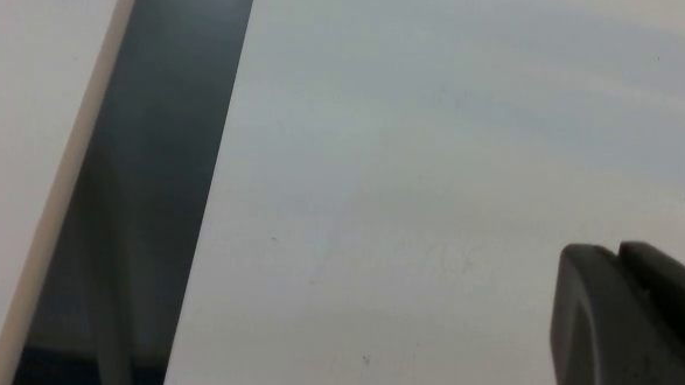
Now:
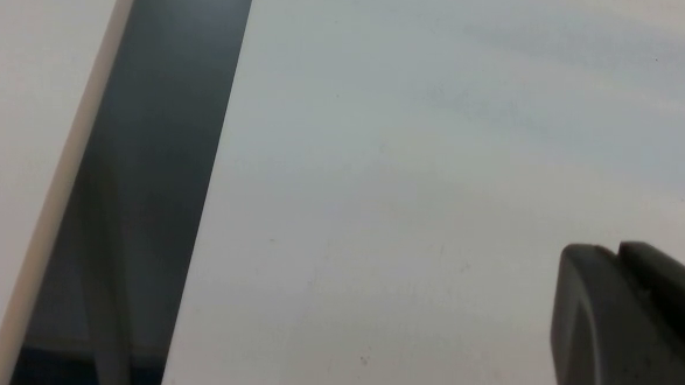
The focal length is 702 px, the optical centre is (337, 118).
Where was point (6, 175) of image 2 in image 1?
[8, 175]
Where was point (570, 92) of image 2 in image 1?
[571, 92]
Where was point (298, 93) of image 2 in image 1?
[299, 93]
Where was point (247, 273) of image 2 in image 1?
[249, 273]
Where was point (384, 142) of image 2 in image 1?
[385, 142]
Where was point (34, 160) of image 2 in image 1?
[36, 160]
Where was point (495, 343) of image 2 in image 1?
[496, 344]
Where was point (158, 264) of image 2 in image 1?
[159, 261]
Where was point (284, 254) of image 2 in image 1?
[285, 255]
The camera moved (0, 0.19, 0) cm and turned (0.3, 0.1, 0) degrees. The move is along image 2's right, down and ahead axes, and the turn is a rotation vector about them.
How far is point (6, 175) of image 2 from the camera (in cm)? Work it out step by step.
Match in image 1: (8, 175)
Lens distortion: small
Corrected for the turn = (8, 175) rotated by (-0.3, -0.1, 0) degrees = (6, 179)
Shift in y = 179 − 175 = 4 px, too small to triangulate
Estimated depth ≈ 34.6 cm
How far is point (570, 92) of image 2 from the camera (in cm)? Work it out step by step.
Match in image 1: (571, 92)
Lens distortion: small
Corrected for the turn = (571, 92) rotated by (-0.3, -0.1, 0) degrees = (570, 96)
Shift in y = 96 − 92 = 4 px, too small to triangulate
Estimated depth ≈ 44.1 cm
